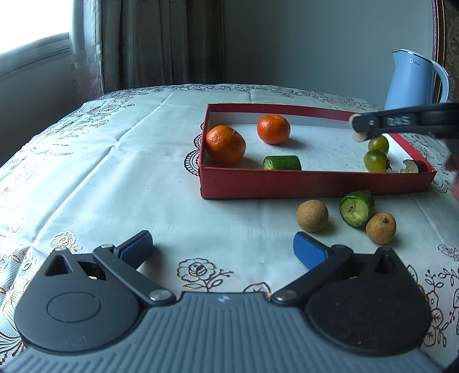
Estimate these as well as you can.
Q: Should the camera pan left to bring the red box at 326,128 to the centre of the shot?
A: No.
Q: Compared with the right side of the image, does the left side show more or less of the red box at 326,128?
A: Less.
